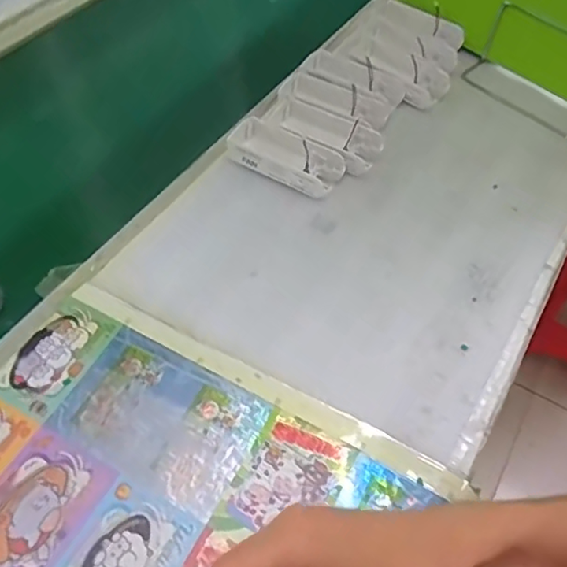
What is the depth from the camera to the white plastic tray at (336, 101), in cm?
58.9
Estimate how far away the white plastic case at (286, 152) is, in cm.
54.2
